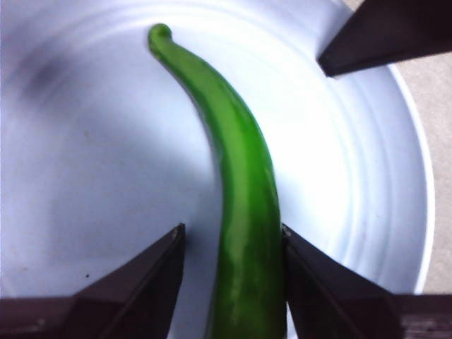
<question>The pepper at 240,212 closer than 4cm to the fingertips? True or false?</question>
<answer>True.</answer>
